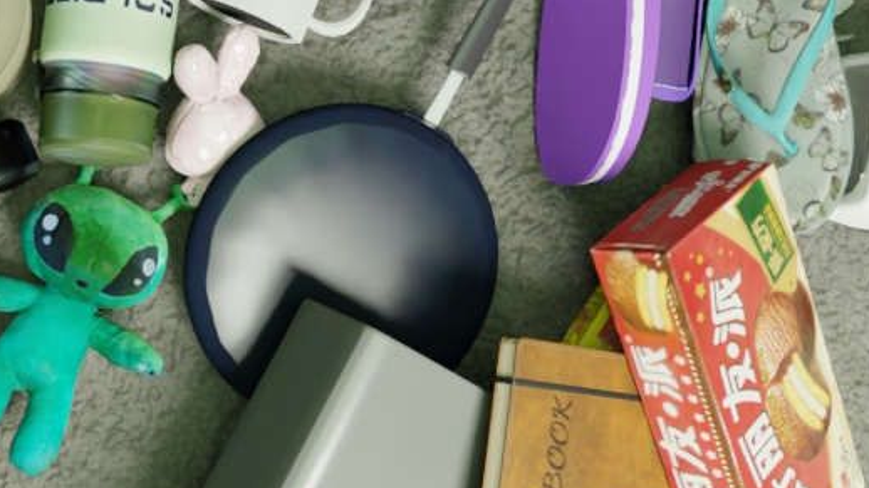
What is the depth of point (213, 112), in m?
0.895
